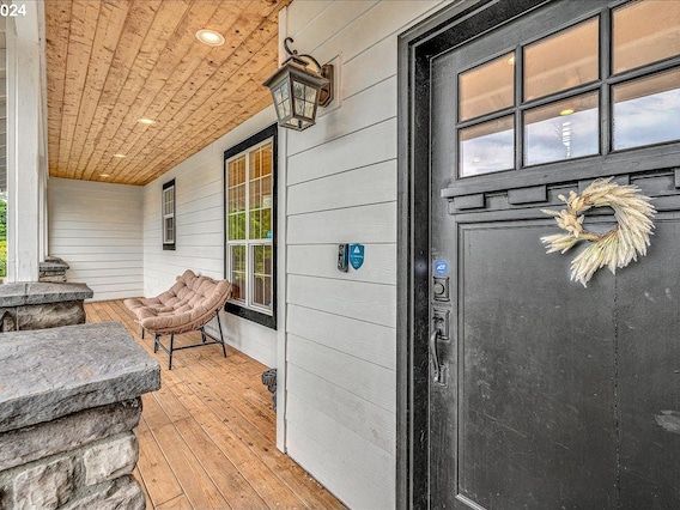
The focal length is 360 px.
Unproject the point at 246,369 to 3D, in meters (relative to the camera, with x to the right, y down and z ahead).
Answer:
(-0.99, 1.22, 3.93)

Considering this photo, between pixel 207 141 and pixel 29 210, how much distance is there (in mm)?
3343

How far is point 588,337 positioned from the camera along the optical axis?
41.6 inches

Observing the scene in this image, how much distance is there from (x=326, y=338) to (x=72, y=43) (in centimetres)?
272

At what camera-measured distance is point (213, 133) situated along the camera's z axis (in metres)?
4.73

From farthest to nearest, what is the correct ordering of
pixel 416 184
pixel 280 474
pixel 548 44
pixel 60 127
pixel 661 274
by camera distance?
1. pixel 60 127
2. pixel 280 474
3. pixel 416 184
4. pixel 548 44
5. pixel 661 274

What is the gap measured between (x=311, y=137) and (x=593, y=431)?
1780mm

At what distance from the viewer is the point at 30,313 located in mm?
1840

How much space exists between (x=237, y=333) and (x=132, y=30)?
129 inches

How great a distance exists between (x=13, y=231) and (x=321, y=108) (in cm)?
178

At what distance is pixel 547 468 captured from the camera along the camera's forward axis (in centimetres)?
115

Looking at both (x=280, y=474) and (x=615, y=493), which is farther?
(x=280, y=474)

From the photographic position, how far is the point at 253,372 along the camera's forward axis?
3817mm

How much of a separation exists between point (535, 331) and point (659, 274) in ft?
1.21

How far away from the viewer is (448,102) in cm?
143

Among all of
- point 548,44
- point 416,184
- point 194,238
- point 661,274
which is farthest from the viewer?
point 194,238

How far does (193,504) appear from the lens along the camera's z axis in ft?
6.25

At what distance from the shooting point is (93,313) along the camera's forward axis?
6.98m

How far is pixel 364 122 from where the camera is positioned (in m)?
1.68

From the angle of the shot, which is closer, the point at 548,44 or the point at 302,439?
the point at 548,44

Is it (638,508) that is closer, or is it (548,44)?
(638,508)

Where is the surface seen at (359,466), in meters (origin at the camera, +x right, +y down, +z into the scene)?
(0.10, 1.00, 1.73)

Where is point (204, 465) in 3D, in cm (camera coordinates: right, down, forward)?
(-82, 127, 224)
